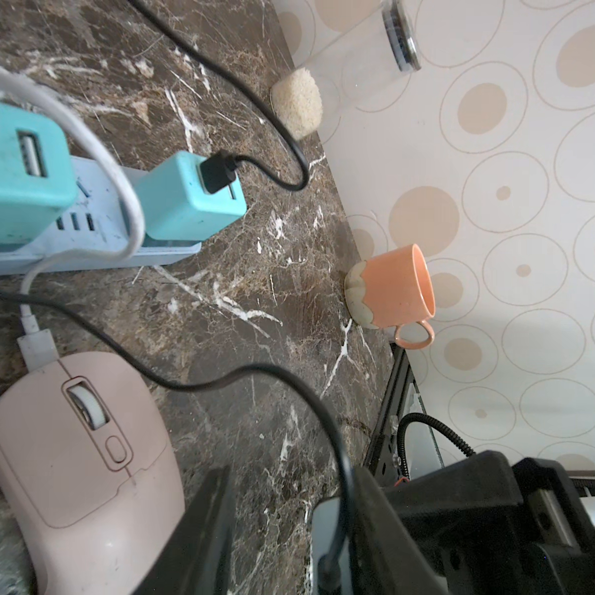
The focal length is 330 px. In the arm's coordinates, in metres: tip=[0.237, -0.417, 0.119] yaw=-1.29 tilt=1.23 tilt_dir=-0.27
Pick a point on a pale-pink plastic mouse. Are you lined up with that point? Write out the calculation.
Pale-pink plastic mouse: pixel (84, 454)
Going straight down, the gripper lands at: (138, 483)
Offset right in the picture ≈ -0.020 m
Offset up in the picture ≈ 0.009 m
Picture right, in the arm's axes = (cos(yaw), sin(yaw)) = (cos(-1.29), sin(-1.29)) = (0.277, -0.961)
Picture up, in the arm's axes = (-sin(yaw), cos(yaw)) = (0.961, 0.277)
Move = offset right × picture right + offset up × picture up = -0.020 × (0.277, -0.961) + 0.009 × (0.961, 0.277) = (0.003, 0.022) m
Goal = tip + move = (0.237, -0.417) + (0.003, 0.022) = (0.240, -0.395) m
Distance to move = √(0.003² + 0.022²) = 0.022 m
Lined up (within 0.02 m)? 0.022 ≥ 0.02, so no
